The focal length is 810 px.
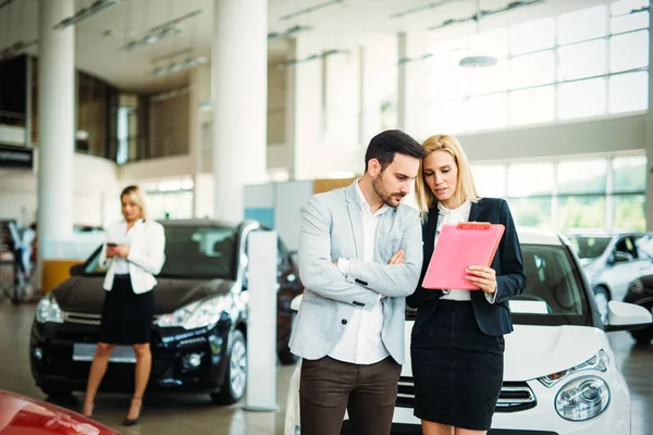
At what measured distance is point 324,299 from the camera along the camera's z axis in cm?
255

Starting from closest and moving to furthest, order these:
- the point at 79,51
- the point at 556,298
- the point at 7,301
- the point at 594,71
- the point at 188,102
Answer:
the point at 556,298 → the point at 7,301 → the point at 594,71 → the point at 79,51 → the point at 188,102

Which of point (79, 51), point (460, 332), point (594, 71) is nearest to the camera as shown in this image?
point (460, 332)

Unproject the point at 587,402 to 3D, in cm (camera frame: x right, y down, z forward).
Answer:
(109, 77, 336)

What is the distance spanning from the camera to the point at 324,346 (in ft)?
8.22

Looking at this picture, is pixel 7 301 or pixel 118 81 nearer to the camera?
pixel 7 301

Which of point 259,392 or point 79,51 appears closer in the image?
point 259,392

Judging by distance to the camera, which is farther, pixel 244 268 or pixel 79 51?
pixel 79 51

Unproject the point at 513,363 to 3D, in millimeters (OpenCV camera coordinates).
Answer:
(799, 626, 3445)

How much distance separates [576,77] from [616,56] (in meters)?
1.19

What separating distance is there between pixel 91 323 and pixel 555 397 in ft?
12.0

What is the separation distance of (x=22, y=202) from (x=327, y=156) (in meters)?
12.4

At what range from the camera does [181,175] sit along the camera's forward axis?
104 feet

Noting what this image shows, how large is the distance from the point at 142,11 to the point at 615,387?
807 inches

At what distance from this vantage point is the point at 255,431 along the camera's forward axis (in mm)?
5559

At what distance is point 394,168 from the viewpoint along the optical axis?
251 centimetres

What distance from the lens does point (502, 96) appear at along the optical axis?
22750 millimetres

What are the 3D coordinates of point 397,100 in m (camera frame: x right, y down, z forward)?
(2.12, -3.48, 23.92)

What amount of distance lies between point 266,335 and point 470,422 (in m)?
3.49

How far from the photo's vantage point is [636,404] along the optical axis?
6750 millimetres

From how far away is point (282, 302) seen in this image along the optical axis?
7801 mm

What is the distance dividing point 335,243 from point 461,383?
0.65m

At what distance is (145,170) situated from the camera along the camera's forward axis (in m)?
34.4
